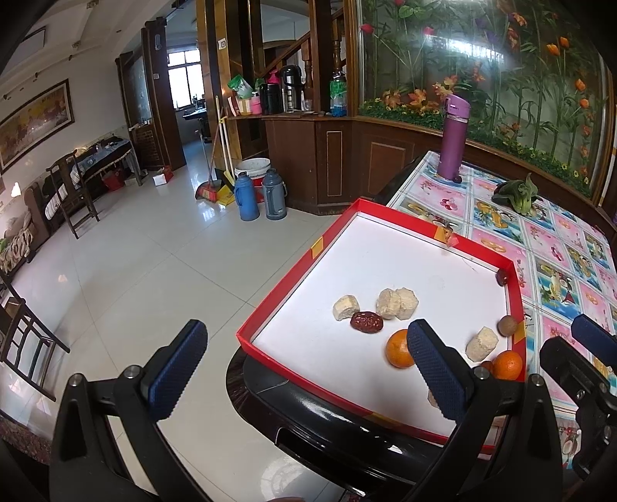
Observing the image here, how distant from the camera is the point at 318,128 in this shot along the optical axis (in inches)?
52.36

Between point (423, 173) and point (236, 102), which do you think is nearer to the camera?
point (423, 173)

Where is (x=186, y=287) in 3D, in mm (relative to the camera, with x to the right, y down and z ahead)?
(-703, 190, 1266)

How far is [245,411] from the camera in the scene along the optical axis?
0.592ft

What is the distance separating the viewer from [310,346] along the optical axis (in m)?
0.200

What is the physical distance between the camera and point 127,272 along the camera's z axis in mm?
1368

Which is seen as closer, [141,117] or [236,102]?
[236,102]

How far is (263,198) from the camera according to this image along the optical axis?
1767 millimetres

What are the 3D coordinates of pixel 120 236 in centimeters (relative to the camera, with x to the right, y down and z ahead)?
(-173.7, -17.0, 172.4)

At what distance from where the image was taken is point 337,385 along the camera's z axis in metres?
0.173

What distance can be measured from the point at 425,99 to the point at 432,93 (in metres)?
0.056

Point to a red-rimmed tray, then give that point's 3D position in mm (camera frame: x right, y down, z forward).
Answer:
(278,290), at (-26, 33, 220)

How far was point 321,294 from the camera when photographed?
24.4cm

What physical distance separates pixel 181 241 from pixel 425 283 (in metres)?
1.726

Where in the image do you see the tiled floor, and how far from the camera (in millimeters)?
(135, 278), 1322 millimeters

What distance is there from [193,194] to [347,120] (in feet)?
5.638

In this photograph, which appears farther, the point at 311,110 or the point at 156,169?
the point at 156,169

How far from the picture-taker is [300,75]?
4.638 ft

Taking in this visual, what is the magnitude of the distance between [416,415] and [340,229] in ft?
0.779
